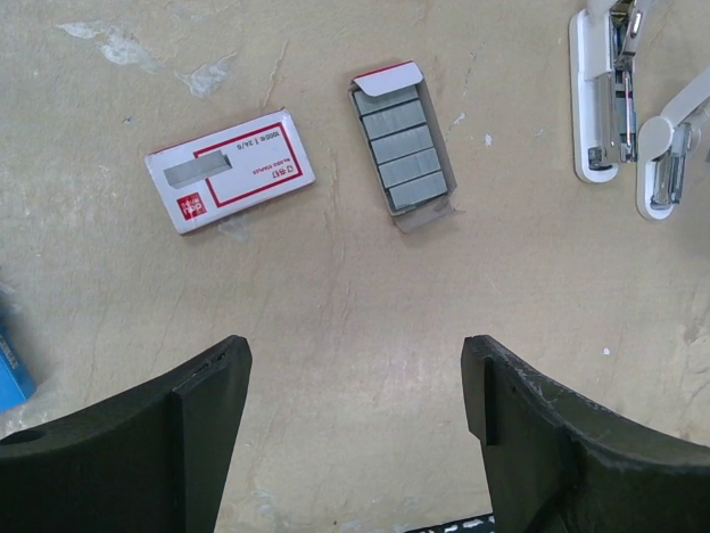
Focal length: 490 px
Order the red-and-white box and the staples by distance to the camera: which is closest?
The red-and-white box
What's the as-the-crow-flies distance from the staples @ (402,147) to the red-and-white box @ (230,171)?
~90 millimeters
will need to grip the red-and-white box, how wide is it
~36 millimeters
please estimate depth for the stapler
~287 millimeters
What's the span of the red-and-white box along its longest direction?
~68 millimeters
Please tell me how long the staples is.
~84 millimeters
